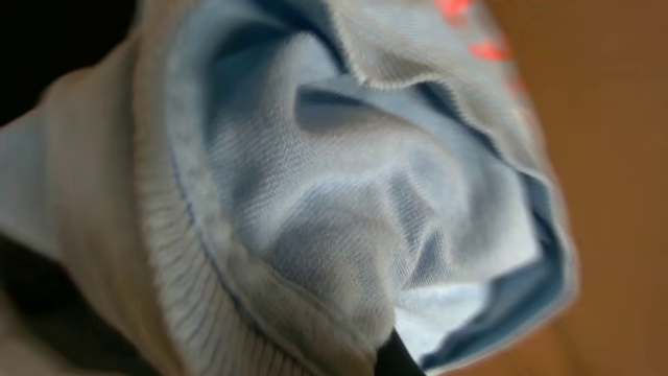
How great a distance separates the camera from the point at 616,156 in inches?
11.99

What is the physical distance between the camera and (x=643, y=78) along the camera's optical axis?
0.813ft

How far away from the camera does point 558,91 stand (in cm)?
30.1

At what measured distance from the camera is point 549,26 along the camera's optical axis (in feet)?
0.88

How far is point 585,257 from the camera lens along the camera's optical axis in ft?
1.42

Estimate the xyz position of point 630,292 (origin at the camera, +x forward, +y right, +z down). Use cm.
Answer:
(41.7, 36.8, 12.9)

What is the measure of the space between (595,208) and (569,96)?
0.14m

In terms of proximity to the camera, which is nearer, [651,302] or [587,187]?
[587,187]

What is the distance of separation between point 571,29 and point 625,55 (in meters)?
0.04

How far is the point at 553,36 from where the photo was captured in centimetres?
27.2

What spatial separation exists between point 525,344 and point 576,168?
330 millimetres

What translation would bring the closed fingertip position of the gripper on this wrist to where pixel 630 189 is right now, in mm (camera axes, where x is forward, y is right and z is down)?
(222, 281, -33)

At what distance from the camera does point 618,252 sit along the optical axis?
0.38 meters

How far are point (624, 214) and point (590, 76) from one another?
0.532 ft

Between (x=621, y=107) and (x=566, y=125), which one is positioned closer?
(x=621, y=107)

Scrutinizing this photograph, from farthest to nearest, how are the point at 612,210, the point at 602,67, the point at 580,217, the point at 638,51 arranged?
the point at 580,217
the point at 612,210
the point at 602,67
the point at 638,51

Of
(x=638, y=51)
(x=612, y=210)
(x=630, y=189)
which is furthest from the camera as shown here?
(x=612, y=210)

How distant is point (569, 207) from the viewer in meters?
0.39

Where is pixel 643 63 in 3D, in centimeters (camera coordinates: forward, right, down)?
(24.1, 22.1, -9.0)

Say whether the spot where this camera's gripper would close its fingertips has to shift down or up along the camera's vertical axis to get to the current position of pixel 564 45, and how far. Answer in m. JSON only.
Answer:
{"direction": "up", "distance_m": 0.150}

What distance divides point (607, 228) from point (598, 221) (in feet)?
0.04

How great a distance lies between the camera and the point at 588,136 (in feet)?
1.02

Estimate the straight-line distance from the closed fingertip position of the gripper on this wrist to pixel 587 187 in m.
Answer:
0.37

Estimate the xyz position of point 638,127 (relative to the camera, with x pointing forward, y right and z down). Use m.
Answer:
(0.274, 0.248, -0.050)

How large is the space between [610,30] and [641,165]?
0.13 meters
